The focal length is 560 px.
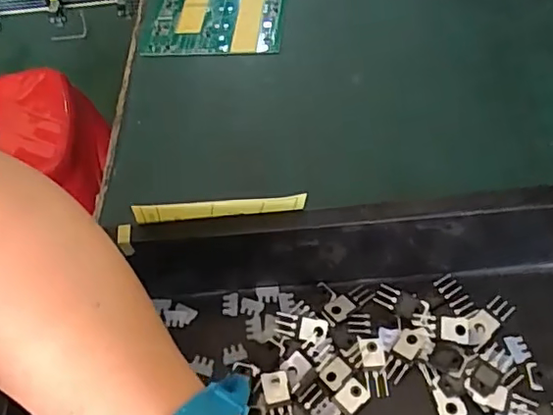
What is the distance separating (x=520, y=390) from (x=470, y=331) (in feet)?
0.14

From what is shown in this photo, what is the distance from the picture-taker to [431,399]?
35.2 centimetres

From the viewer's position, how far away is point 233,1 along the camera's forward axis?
0.62 meters

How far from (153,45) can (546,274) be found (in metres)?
0.43

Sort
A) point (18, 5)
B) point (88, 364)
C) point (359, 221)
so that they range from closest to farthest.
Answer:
point (88, 364) < point (359, 221) < point (18, 5)

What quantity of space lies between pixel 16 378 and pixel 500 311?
28.9cm

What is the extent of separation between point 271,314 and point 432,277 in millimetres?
113

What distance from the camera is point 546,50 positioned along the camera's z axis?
1.758ft

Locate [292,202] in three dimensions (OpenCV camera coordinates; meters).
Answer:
(0.010, -0.004, 0.349)

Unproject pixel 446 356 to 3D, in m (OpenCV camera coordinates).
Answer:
(0.104, 0.090, 0.360)

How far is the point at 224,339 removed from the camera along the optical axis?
1.270ft

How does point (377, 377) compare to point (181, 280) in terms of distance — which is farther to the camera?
point (181, 280)

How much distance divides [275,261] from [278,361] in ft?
0.24

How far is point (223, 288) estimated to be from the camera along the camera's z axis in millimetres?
407

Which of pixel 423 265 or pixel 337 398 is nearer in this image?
pixel 337 398

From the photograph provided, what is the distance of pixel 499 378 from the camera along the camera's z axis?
350mm

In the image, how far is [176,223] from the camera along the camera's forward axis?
0.36 m

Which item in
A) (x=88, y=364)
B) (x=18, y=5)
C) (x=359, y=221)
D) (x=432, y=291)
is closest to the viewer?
(x=88, y=364)

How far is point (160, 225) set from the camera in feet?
1.20

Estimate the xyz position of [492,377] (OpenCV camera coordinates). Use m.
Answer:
(0.128, 0.099, 0.350)

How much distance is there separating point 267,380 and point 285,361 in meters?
0.02

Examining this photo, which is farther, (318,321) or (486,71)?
(486,71)

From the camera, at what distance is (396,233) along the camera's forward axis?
1.341ft
